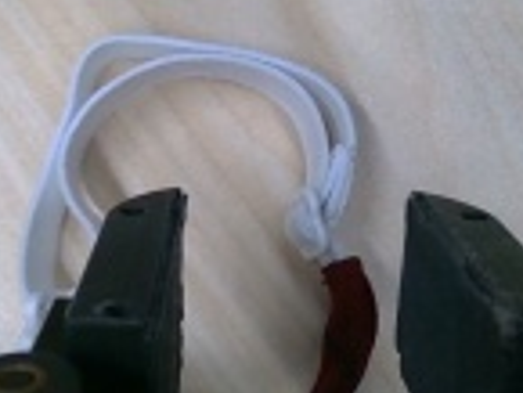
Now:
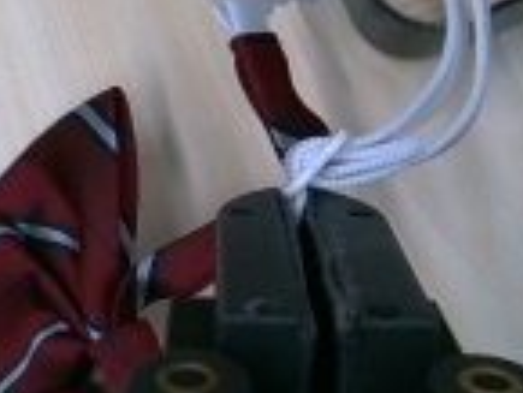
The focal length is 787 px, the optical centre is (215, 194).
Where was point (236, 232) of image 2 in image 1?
on the gripper
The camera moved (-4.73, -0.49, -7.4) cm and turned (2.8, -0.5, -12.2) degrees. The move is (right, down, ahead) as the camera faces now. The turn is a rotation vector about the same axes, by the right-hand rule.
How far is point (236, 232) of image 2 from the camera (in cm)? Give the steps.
In image 1: it moves with the camera, so can't triangulate
Estimated depth: about 9.5 cm
